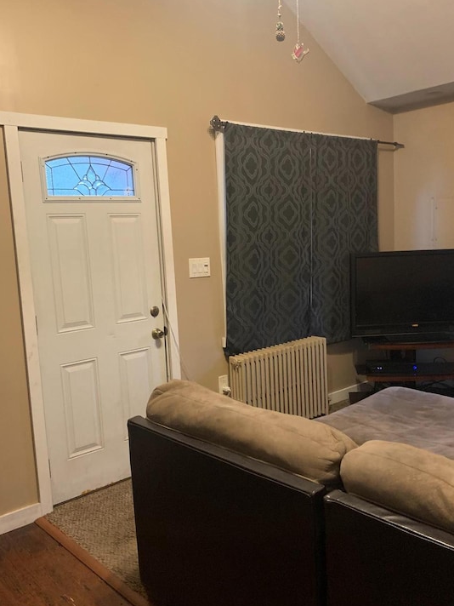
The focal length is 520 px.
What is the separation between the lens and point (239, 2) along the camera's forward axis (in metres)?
3.50

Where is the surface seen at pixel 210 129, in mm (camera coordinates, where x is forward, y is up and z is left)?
(3406, 1133, 108)

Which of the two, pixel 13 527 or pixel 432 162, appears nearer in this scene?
pixel 13 527

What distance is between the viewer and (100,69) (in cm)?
288

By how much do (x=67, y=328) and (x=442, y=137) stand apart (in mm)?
3473

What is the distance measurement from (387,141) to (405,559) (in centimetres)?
415

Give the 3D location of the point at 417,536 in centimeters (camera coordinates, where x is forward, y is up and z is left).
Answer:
(118, -53, -43)

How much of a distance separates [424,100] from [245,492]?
3.94 meters

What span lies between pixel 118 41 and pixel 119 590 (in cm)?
279

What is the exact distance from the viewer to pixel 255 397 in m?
3.62

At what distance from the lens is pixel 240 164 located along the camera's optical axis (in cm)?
352

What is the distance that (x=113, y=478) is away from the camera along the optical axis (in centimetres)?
314

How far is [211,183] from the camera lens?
344cm

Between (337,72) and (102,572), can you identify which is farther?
(337,72)

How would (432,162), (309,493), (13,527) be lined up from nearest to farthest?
1. (309,493)
2. (13,527)
3. (432,162)

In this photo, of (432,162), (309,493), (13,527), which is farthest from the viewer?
(432,162)

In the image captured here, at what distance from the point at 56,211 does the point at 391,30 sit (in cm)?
271

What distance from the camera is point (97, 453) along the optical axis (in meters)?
3.05

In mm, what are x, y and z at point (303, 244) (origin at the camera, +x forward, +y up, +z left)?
(3987, 446, -583)

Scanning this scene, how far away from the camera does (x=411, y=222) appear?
470cm

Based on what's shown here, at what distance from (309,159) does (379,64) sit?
3.06 feet

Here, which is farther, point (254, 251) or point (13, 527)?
point (254, 251)

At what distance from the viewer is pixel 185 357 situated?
340 centimetres
